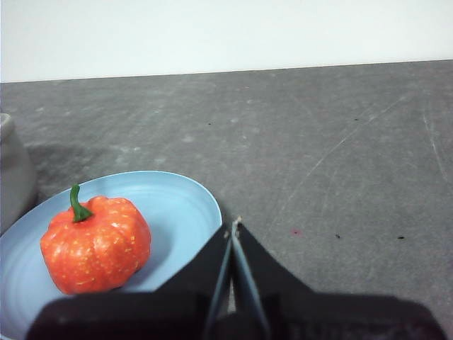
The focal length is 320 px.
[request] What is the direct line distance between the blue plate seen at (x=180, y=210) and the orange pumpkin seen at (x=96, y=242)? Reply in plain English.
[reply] The blue plate seen at (x=180, y=210) and the orange pumpkin seen at (x=96, y=242) sit about 0.107 m from each other.
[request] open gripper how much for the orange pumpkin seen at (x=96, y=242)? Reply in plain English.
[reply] Edge to edge, the orange pumpkin seen at (x=96, y=242) spans 0.080 m.
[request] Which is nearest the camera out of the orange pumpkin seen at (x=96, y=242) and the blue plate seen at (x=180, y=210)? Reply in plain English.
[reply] Out of the orange pumpkin seen at (x=96, y=242) and the blue plate seen at (x=180, y=210), closest to the camera is the orange pumpkin.
